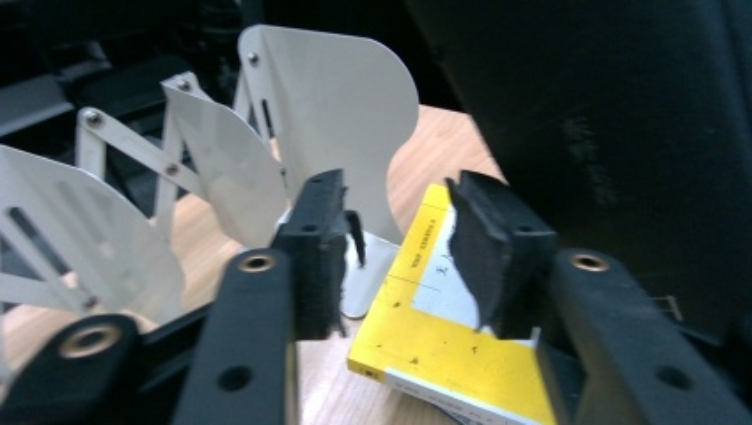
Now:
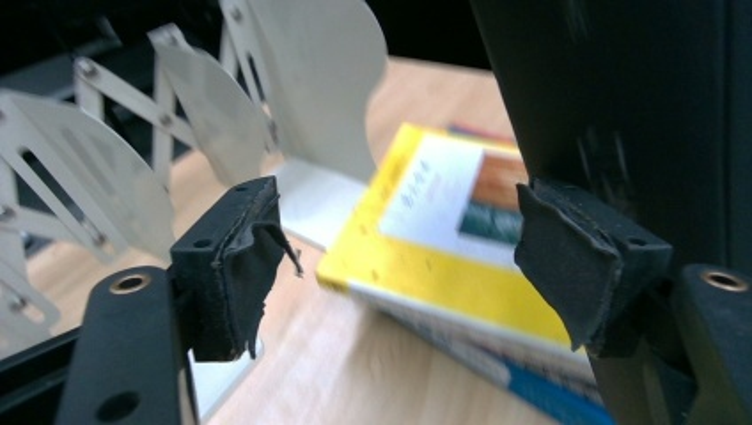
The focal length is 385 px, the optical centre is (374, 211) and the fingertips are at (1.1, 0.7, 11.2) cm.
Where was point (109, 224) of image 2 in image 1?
[102, 284]
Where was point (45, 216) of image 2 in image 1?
[30, 280]
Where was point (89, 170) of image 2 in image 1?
[87, 231]
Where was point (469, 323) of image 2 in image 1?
out of view
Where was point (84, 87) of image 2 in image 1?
[86, 137]
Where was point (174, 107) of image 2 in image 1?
[181, 154]
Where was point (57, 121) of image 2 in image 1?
[57, 180]
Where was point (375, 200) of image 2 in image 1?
[406, 269]
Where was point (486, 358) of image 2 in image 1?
out of view
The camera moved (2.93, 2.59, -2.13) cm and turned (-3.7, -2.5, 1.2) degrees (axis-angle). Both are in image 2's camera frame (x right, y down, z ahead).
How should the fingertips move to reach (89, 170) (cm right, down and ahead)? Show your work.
In image 1: (87, 231)
Lens distortion: small
Corrected for the turn = (87, 231) rotated by (3.7, 2.5, -1.2) degrees = (113, 212)
Shift in y = 212 - 170 = 42 px
Pixels from centre = 212 - 211 = 1 px
Depth = (focal length · move down - pixels from centre · move ahead) / shift = (385 · 2.59 - 1 · (-2.13)) / 42 = (997.15 - (-2.13)) / 42 = 999.28 / 42 = 23.8 cm
Right of the camera ≈ -17.8 cm
Down from the camera ≈ -2.6 cm
From the fingertips = (right, down, depth) - fingertips = (-17.8, -2.6, 23.8) - (1.1, 0.7, 11.2) = (-18.9, -3.3, 12.6) cm
If I closed now, would that point be between the fingertips? no
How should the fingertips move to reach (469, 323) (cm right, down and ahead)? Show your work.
In image 1: out of view, so can't triangulate
Estimated depth ≈ 19.0 cm
Right of the camera = (x - centre x) · depth / focal length = (469 - 374) · 19.0 / 385 = 4.7 cm
Down from the camera = (y - centre y) · depth / focal length = (323 - 211) · 19.0 / 385 = 5.5 cm
From the fingertips = (right, down, depth) - fingertips = (4.7, 5.5, 19.0) - (1.1, 0.7, 11.2) = (3.6, 4.8, 7.8) cm
If I closed now, would that point be between the fingertips? no
